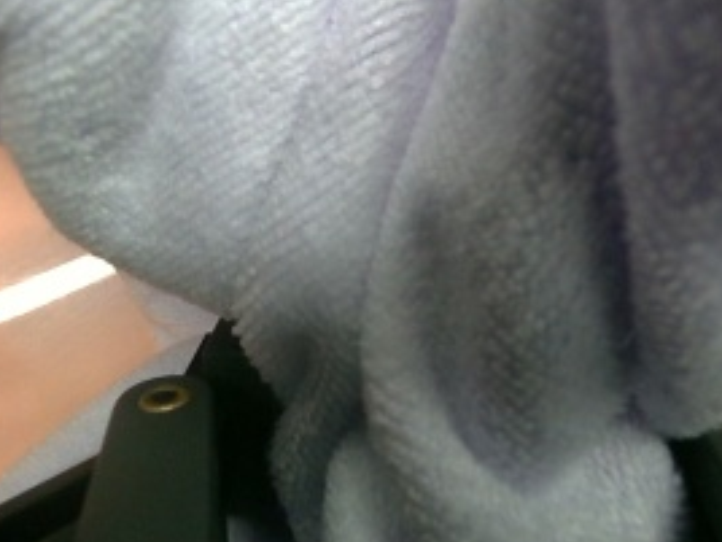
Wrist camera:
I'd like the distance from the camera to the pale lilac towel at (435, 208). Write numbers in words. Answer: six centimetres
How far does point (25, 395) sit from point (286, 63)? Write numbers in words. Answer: twelve centimetres
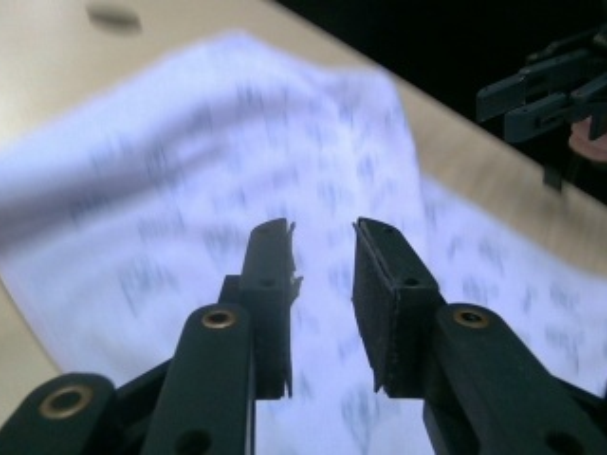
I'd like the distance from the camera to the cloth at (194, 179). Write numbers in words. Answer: twenty-seven centimetres
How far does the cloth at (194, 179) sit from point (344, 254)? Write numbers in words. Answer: eleven centimetres
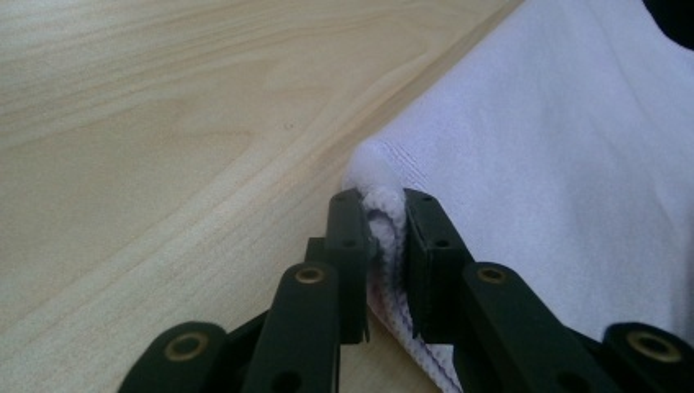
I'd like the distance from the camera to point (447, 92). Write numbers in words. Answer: seventeen centimetres
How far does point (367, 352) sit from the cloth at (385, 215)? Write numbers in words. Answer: four centimetres
